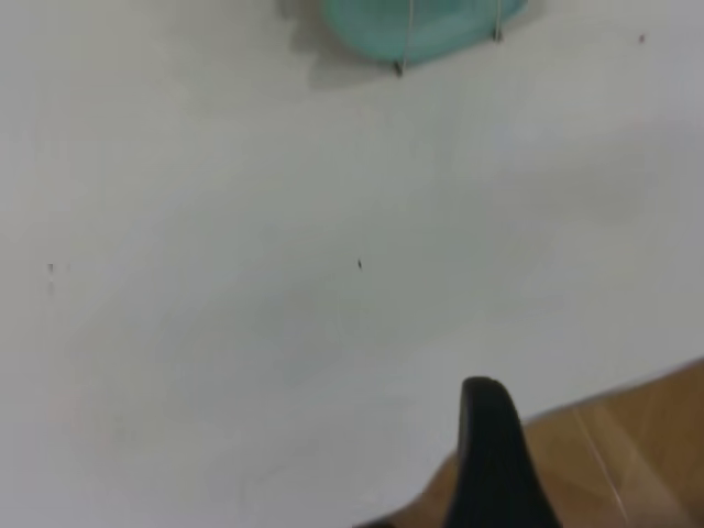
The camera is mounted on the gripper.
- Could you work out the distance between the surface at (x=76, y=41) and the surface at (x=328, y=24) in centimeters? Round it.
- about 21 cm
- Could you work out the distance between the surface at (x=356, y=263) and the surface at (x=175, y=201) in centimeters? Round it.
- about 14 cm
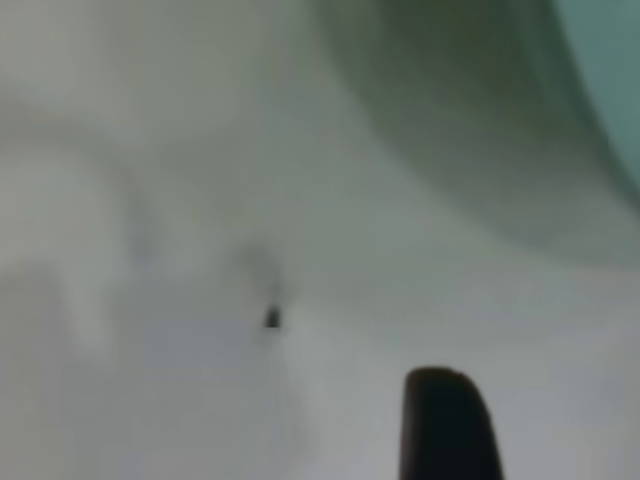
- Could you work out the distance between the surface at (x=551, y=415) and the surface at (x=226, y=386) in centimeters? Round it.
- about 9 cm
- Could you work out the distance between the surface at (x=41, y=467) and the surface at (x=293, y=30) in centimeters? Round it.
- about 11 cm
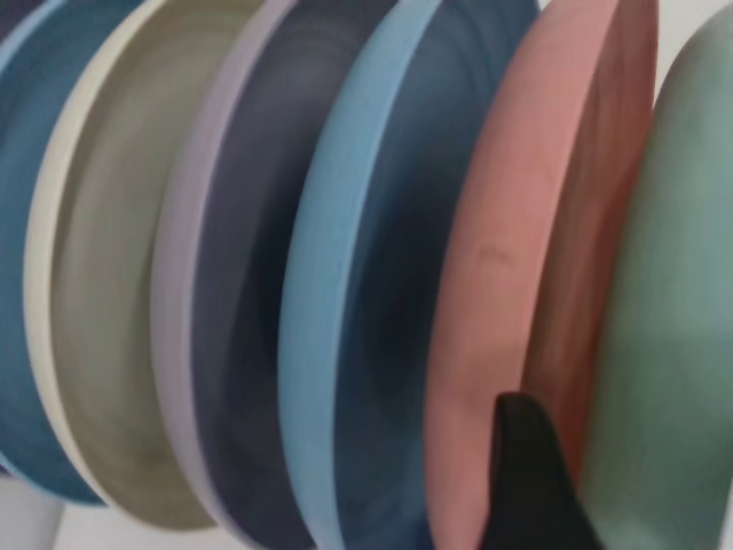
- Could you work out the distance between the surface at (x=54, y=382) and the surface at (x=52, y=191) in centimeters? Round it.
- about 5 cm
- Could you work out the distance between the surface at (x=45, y=185) and the surface at (x=118, y=46) in centimeters? Round it.
- about 4 cm
